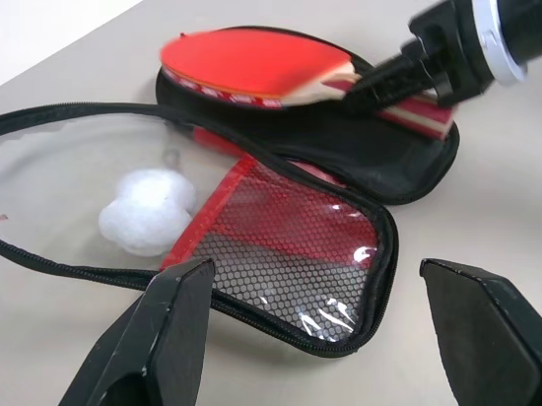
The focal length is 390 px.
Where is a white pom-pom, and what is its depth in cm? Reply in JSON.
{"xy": [146, 219], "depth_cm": 22.1}
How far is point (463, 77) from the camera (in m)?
0.228
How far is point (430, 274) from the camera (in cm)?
10.2
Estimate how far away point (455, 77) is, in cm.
23.2
